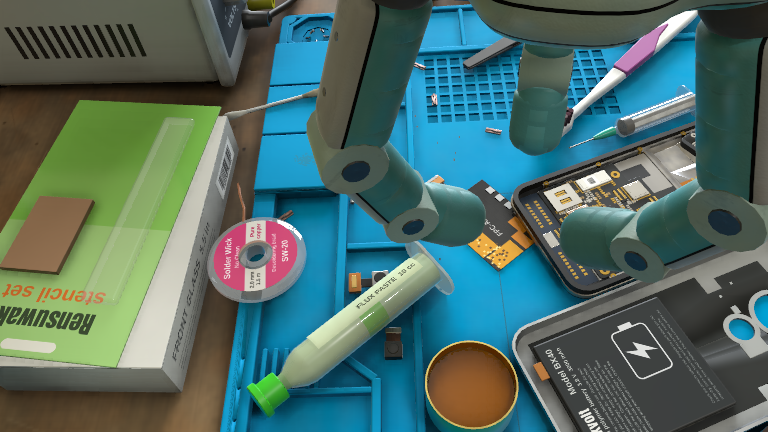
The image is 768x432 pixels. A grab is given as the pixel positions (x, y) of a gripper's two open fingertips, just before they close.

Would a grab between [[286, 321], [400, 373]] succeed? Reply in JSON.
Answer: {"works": true}

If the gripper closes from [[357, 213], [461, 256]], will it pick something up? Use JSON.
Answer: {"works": false, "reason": "slips"}

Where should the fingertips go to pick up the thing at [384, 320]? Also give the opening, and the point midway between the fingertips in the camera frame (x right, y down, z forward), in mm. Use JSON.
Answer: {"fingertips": [[325, 313], [381, 366]], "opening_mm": 39, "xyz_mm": [-15, 57, 300]}

